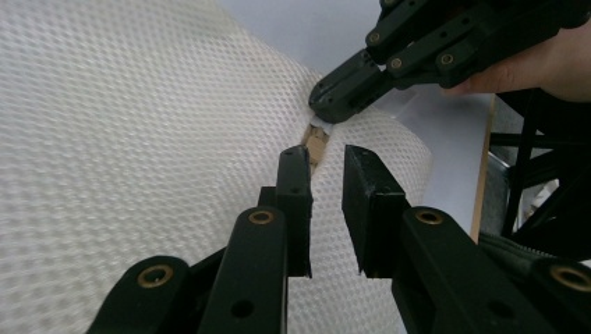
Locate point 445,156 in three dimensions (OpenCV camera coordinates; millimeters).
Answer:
(102, -7, 206)

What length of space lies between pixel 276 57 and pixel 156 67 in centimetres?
6.8

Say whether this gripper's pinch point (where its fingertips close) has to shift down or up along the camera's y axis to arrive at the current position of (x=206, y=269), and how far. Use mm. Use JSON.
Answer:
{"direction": "down", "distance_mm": 22}

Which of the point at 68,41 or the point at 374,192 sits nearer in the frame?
the point at 374,192

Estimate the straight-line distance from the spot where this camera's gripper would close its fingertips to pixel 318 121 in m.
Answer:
0.069

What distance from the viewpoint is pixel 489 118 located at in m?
0.237

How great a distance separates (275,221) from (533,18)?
0.137 metres

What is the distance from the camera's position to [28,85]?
0.132 meters

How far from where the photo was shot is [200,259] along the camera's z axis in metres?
0.131

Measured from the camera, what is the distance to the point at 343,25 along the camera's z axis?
0.709 ft

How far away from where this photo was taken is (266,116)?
166mm

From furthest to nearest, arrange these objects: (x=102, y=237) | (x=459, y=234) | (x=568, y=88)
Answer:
(x=568, y=88)
(x=102, y=237)
(x=459, y=234)

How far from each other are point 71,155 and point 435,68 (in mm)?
169

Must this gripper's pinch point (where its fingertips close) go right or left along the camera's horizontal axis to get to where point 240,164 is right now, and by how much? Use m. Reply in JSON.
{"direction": "left", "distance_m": 0.038}

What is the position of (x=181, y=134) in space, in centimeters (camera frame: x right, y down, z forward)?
(-5.6, -1.6, 14.9)

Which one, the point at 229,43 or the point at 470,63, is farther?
the point at 229,43

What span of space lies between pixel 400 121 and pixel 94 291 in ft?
0.619

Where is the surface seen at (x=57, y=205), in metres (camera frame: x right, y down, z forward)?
(-0.096, 0.015, 0.121)

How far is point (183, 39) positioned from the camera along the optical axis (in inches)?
6.51

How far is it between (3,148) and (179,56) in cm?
8.6

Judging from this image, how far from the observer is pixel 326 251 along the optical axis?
0.150 metres

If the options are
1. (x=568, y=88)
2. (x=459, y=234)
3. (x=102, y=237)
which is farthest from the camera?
(x=568, y=88)

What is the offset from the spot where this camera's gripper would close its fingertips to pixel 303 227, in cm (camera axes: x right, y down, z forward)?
(-0.8, 1.4, -3.3)

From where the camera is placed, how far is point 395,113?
0.667ft

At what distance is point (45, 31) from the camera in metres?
0.142

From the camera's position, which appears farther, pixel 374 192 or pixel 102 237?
pixel 102 237

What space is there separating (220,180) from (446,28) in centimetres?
12.7
